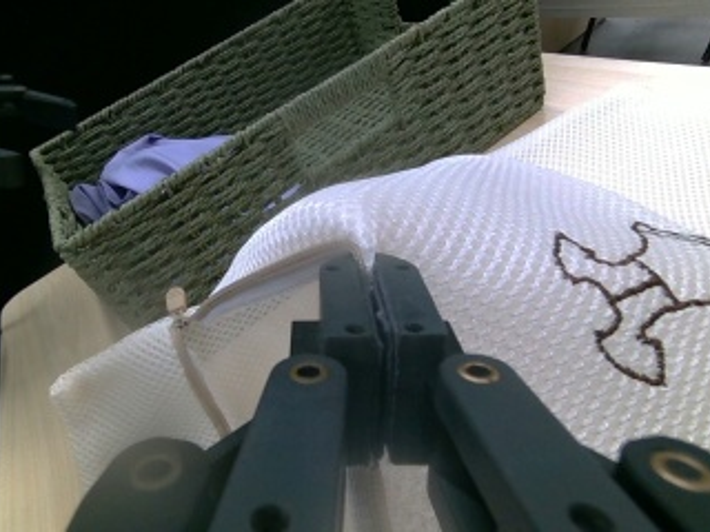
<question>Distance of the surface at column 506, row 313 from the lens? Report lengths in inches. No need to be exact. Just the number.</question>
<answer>7</answer>
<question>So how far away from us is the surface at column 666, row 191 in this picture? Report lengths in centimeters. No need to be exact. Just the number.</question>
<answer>30</answer>
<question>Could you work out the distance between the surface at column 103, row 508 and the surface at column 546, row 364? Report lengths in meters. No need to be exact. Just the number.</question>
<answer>0.15</answer>
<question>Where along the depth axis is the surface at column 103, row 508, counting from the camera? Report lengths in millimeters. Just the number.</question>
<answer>48</answer>
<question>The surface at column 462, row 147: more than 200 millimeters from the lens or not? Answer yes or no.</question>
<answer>yes</answer>
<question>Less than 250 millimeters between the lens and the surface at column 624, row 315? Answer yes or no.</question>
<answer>yes</answer>
